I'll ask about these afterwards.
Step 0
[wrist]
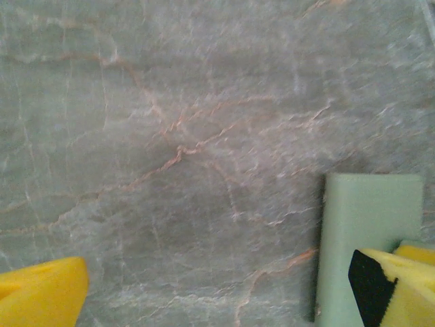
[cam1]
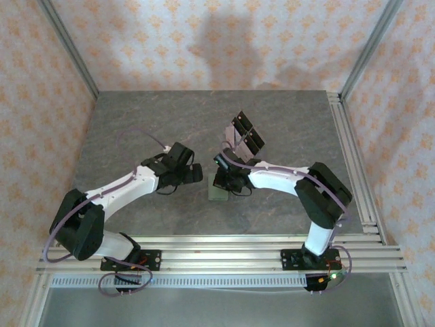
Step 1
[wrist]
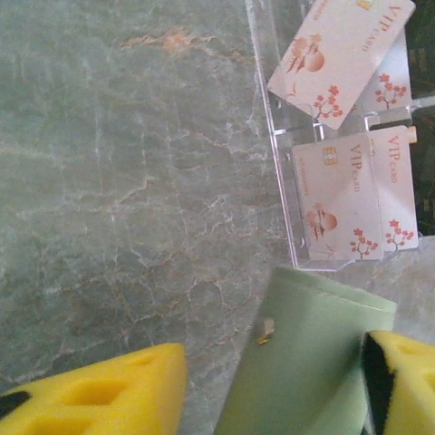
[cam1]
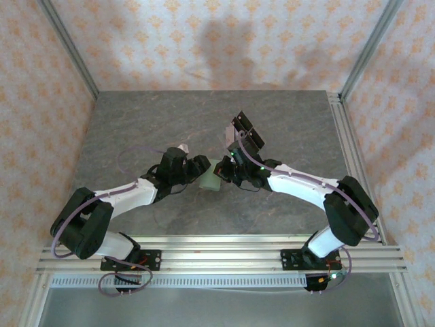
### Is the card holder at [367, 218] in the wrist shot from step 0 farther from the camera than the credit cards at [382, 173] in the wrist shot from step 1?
no

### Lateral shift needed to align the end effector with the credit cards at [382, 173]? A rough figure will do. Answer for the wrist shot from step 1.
right by 3in

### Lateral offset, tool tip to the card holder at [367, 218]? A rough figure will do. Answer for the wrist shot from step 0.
right by 4in

